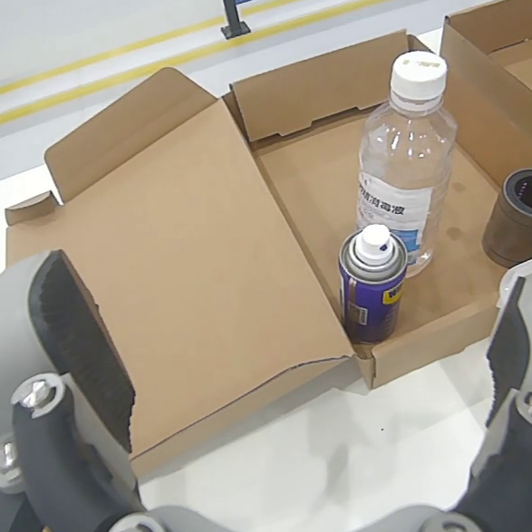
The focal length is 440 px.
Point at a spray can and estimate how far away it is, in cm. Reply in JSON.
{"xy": [372, 259], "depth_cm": 26.5}
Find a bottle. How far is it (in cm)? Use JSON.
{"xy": [409, 137], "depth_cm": 26.3}
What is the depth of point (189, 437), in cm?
25.1
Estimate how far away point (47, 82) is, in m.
2.133
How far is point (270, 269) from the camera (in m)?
0.322
